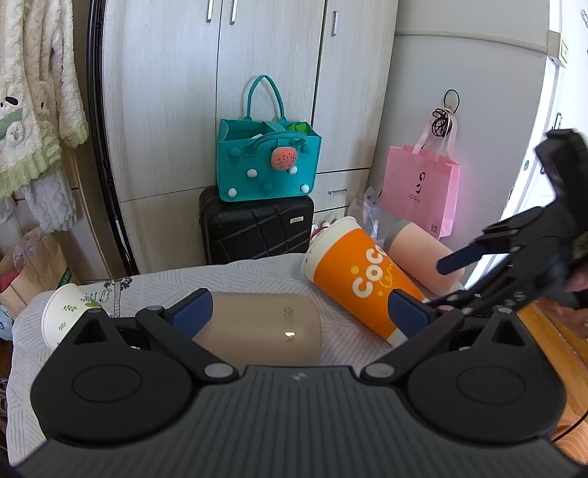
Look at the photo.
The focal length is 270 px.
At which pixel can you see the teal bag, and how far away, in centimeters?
(268, 162), 73.5 centimetres

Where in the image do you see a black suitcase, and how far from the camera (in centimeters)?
(257, 224), 80.4 centimetres

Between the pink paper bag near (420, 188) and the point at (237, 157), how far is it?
62.0 centimetres

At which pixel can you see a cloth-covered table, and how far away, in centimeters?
(257, 271), 33.6 centimetres

